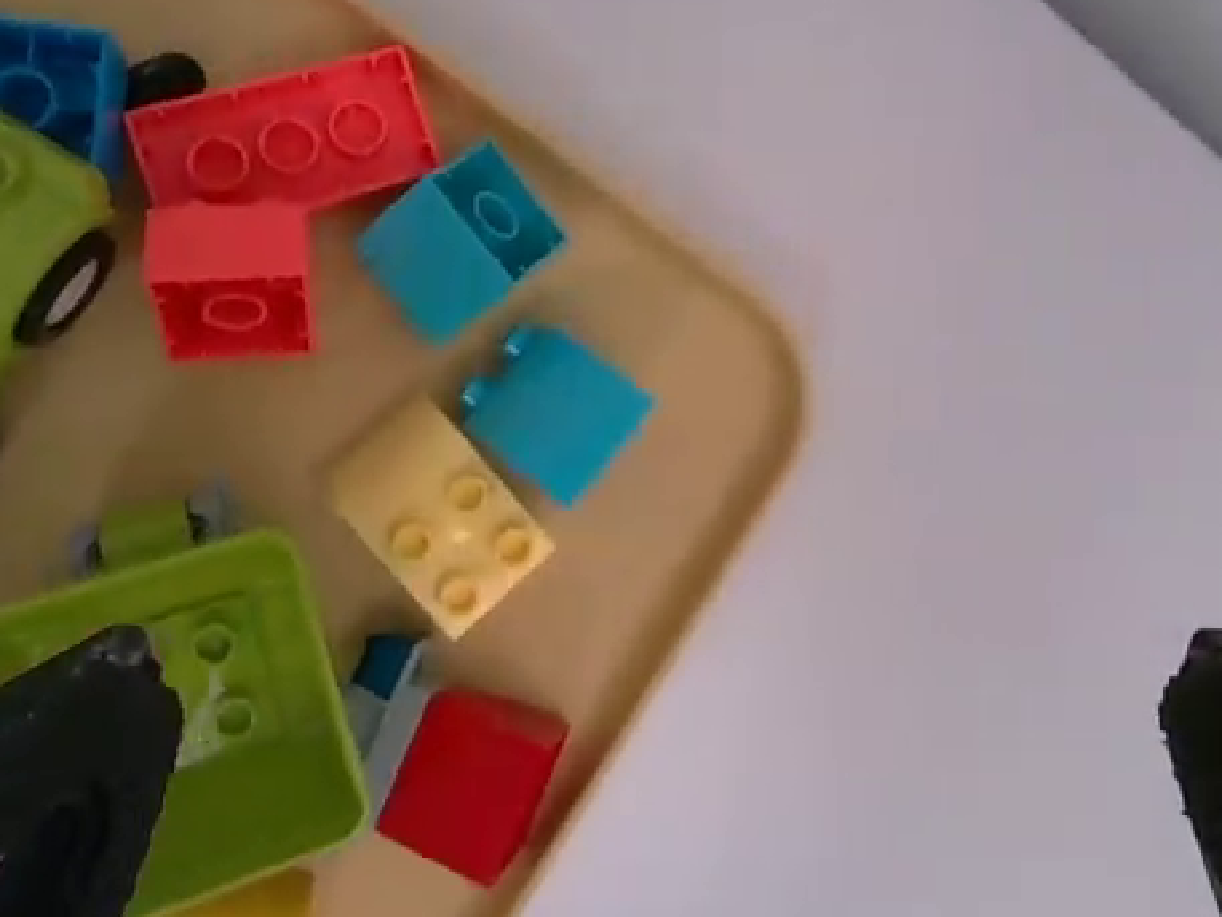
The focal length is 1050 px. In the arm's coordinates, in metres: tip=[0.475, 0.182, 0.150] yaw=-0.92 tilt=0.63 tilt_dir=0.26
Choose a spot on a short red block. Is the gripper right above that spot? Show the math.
Short red block: at (225, 274)
Where the gripper would land: (486, 538)
Error right in the picture ≈ -0.055 m
Error up in the picture ≈ 0.056 m
Picture right, in the arm's axes = (cos(yaw), sin(yaw)) = (cos(-0.92), sin(-0.92)) = (0.606, -0.796)
Picture up, in the arm's axes = (-sin(yaw), cos(yaw)) = (0.796, 0.606)
Move = error right × picture right + error up × picture up = -0.055 × (0.606, -0.796) + 0.056 × (0.796, 0.606) = (0.011, 0.078) m
New position = tip + move = (0.475, 0.182) + (0.011, 0.078) = (0.486, 0.260) m
Length of the move = √(0.011² + 0.078²) = 0.079 m
Lined up (within 0.02 m)? 0.079 ≥ 0.02, so no
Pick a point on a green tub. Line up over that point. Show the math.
Green tub: at (276, 755)
Where the gripper would land: (486, 538)
Error right in the picture ≈ -0.044 m
Error up in the picture ≈ -0.042 m
Picture right, in the arm's axes = (cos(yaw), sin(yaw)) = (cos(-0.92), sin(-0.92)) = (0.606, -0.796)
Picture up, in the arm's axes = (-sin(yaw), cos(yaw)) = (0.796, 0.606)
Move = error right × picture right + error up × picture up = -0.044 × (0.606, -0.796) + (-0.042) × (0.796, 0.606) = (-0.060, 0.010) m
New position = tip + move = (0.475, 0.182) + (-0.060, 0.010) = (0.415, 0.192) m
Length of the move = √((-0.060)² + 0.010²) = 0.061 m
Lined up before moving (within 0.02 m)? 0.061 ≥ 0.02, so no
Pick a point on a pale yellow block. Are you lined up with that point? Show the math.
Pale yellow block: at (445, 514)
Where the gripper would land: (486, 538)
Error right in the picture ≈ -0.009 m
Error up in the picture ≈ 0.006 m
Picture right, in the arm's axes = (cos(yaw), sin(yaw)) = (cos(-0.92), sin(-0.92)) = (0.606, -0.796)
Picture up, in the arm's axes = (-sin(yaw), cos(yaw)) = (0.796, 0.606)
Move = error right × picture right + error up × picture up = -0.009 × (0.606, -0.796) + 0.006 × (0.796, 0.606) = (-0.001, 0.011) m
New position = tip + move = (0.475, 0.182) + (-0.001, 0.011) = (0.474, 0.193) m
Length of the move = √((-0.001)² + 0.011²) = 0.011 m
Lined up (within 0.02 m)? 0.011 < 0.02, so yes
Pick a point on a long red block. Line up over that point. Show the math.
Long red block: at (287, 137)
Where the gripper would land: (486, 538)
Error right in the picture ≈ -0.046 m
Error up in the picture ≈ 0.092 m
Picture right, in the arm's axes = (cos(yaw), sin(yaw)) = (cos(-0.92), sin(-0.92)) = (0.606, -0.796)
Picture up, in the arm's axes = (-sin(yaw), cos(yaw)) = (0.796, 0.606)
Move = error right × picture right + error up × picture up = -0.046 × (0.606, -0.796) + 0.092 × (0.796, 0.606) = (0.045, 0.092) m
New position = tip + move = (0.475, 0.182) + (0.045, 0.092) = (0.520, 0.274) m
Length of the move = √(0.045² + 0.092²) = 0.102 m
Lined up before moving (within 0.02 m)? 0.102 ≥ 0.02, so no
